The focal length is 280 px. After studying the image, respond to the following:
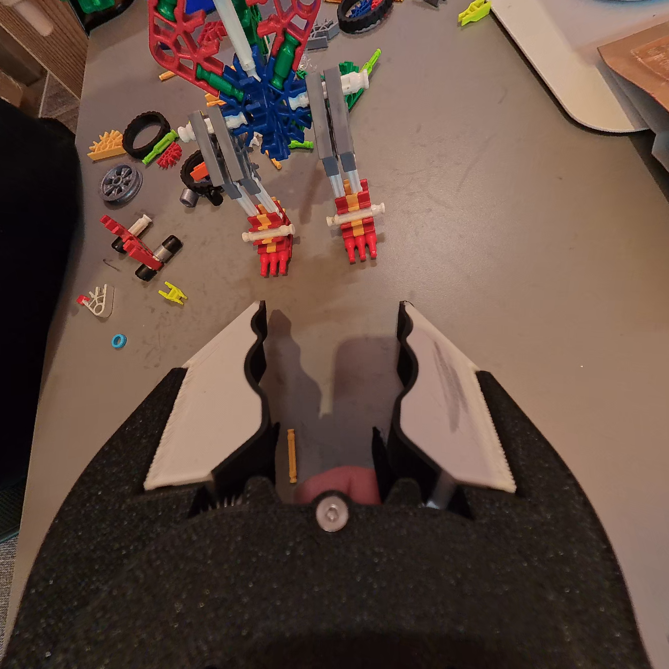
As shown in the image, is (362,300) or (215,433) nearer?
(215,433)

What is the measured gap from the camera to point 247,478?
0.069 metres

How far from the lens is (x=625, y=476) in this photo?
113mm

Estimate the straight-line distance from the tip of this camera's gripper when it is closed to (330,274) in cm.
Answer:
2.8

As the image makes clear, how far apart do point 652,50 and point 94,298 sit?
0.366m

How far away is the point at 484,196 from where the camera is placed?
159mm

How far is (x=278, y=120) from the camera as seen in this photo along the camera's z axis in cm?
12.1

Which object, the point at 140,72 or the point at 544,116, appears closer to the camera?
the point at 544,116

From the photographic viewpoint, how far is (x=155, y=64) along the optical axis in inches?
10.82

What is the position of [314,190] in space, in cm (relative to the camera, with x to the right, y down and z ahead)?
(-1.4, -9.7, 19.0)

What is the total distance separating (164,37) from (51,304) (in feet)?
0.722

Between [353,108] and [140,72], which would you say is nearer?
[353,108]

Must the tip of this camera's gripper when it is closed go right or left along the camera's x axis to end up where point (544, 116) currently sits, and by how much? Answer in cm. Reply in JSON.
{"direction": "right", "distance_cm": 12.1}

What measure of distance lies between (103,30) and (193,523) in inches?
20.45

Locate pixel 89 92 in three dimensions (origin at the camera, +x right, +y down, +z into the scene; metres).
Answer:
(-0.255, -0.251, 0.291)

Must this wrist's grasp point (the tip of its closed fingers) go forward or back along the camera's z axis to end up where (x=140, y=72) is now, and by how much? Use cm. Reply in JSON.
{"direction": "forward", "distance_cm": 12.5}

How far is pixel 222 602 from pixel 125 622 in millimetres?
13

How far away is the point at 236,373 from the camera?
0.089 metres

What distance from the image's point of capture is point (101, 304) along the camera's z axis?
0.661ft

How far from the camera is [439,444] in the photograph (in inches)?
2.69

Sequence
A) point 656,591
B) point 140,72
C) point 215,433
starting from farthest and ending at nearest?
point 140,72, point 656,591, point 215,433

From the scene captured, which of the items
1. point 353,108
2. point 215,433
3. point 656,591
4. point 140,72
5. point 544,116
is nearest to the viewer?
point 215,433

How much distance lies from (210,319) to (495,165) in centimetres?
19.6

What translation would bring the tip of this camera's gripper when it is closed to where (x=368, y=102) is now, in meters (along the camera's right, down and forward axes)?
(0.024, -0.149, 0.046)

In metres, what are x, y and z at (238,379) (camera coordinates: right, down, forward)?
(-0.030, 0.014, 0.086)

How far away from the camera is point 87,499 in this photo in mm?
57

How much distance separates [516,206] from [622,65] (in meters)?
0.088
